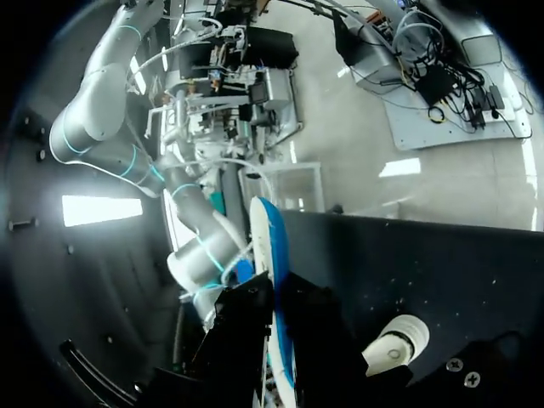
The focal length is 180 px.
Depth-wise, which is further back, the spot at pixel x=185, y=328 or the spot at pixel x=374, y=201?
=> spot at pixel x=185, y=328
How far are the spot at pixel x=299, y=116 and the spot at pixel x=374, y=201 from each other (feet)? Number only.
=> 3.7
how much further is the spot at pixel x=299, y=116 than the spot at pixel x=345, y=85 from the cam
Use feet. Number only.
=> 2.1
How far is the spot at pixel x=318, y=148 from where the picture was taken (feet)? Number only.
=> 4.8
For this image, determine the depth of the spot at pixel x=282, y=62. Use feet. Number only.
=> 4.8
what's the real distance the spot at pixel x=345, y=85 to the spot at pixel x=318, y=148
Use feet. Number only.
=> 2.0
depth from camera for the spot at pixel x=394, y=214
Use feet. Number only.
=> 2.9
